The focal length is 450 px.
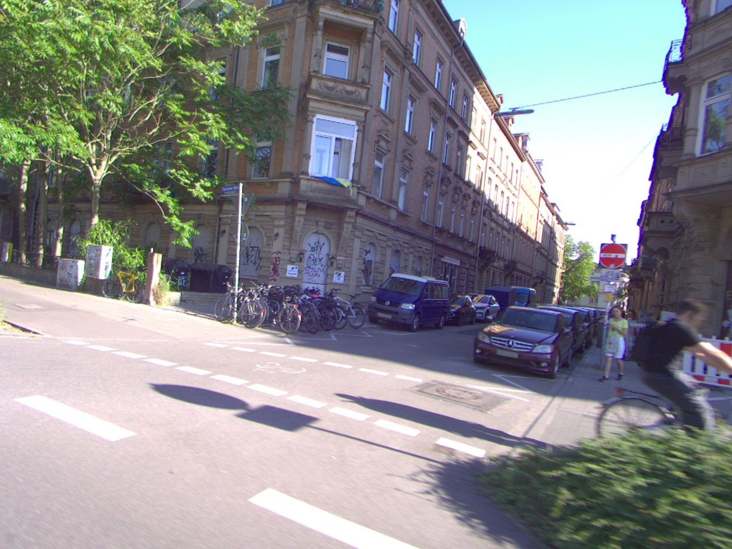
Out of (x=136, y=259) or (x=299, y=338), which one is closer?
(x=299, y=338)

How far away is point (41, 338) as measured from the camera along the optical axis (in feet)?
25.3

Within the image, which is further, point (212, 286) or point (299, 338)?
point (212, 286)

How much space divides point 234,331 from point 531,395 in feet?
22.9

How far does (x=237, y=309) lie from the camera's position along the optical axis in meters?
12.2

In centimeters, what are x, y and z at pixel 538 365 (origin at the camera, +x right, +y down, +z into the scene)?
(358, 183, 958)

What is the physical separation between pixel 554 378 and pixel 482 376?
1830 millimetres

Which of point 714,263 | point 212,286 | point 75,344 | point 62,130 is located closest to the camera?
point 75,344

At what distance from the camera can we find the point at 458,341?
14.7 meters

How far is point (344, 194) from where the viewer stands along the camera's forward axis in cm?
1801

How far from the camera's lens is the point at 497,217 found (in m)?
41.9

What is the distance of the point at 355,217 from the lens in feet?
63.4

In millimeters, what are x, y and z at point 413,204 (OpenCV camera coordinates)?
(2580, -3689, 25040)

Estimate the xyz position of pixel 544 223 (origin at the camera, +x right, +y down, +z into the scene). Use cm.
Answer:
(2532, -705, 6623)

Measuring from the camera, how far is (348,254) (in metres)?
19.2

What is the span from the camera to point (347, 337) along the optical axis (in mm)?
12731

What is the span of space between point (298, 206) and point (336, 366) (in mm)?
10530

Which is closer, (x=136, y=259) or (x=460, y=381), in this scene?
(x=460, y=381)

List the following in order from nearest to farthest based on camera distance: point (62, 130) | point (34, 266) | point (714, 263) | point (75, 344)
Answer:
point (75, 344) < point (62, 130) < point (714, 263) < point (34, 266)

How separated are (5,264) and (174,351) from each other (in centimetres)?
1582

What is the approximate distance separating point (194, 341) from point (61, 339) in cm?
242

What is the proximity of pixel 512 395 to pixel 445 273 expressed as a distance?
23.8 m

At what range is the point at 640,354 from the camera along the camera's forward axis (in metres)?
4.71
